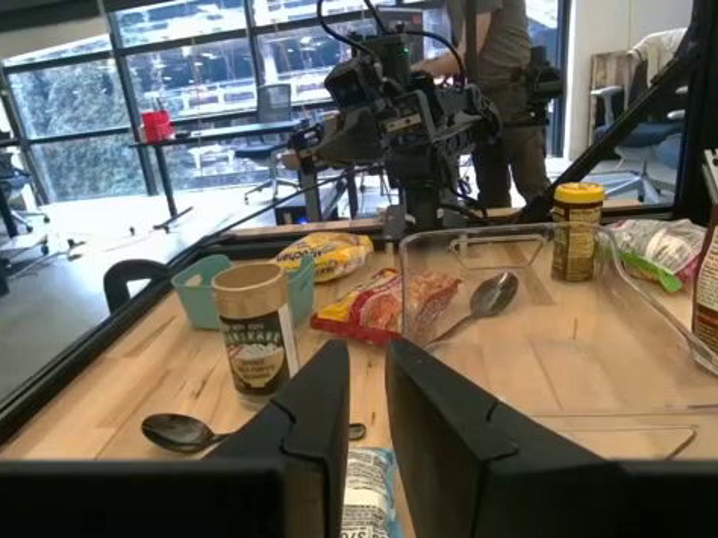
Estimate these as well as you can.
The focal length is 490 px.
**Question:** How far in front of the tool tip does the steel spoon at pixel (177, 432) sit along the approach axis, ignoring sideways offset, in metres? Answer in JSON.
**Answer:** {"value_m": 0.210}

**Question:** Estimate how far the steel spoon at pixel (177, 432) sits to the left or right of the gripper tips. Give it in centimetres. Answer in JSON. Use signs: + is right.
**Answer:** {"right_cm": -12.3}

